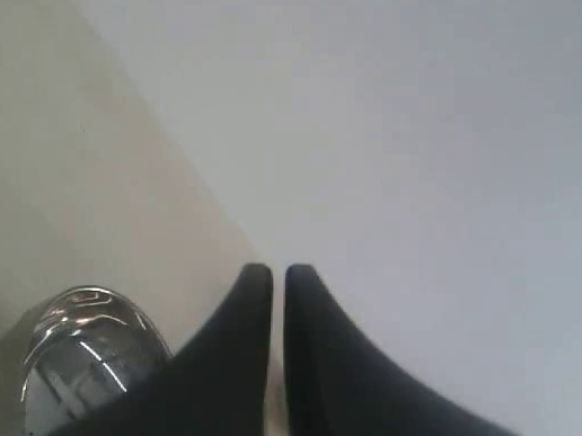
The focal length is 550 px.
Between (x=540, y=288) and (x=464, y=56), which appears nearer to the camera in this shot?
(x=464, y=56)

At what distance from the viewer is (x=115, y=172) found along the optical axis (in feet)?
1.811

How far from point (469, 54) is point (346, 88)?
5.50 inches

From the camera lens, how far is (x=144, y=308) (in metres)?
0.498

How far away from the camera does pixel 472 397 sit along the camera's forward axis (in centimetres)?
87.3

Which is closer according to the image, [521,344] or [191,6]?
[191,6]

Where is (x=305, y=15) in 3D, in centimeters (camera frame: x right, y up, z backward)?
(1.6, 22.3, -59.8)

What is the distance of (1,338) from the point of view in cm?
33.9

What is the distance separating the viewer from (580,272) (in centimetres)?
72.6

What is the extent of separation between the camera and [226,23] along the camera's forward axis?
608 mm

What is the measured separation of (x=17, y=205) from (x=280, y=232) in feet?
1.386

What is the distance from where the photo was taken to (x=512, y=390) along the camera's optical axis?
0.854 meters

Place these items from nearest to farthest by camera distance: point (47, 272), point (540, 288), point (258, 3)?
point (47, 272), point (258, 3), point (540, 288)

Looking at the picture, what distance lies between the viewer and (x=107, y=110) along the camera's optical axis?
59.3 centimetres

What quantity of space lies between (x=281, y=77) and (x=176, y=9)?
0.138m

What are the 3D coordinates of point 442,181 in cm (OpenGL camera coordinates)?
(18.9, 4.5, -69.0)

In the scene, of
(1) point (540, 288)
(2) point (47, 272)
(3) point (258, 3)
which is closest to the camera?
(2) point (47, 272)

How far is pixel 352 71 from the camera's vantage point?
62.9 centimetres

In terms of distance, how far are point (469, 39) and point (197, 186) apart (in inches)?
14.97

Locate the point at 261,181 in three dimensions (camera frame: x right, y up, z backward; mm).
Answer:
(-40, 48, -736)

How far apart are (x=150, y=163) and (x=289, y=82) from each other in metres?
0.187

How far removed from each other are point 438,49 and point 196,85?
282 millimetres

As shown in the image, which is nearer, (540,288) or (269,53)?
(269,53)
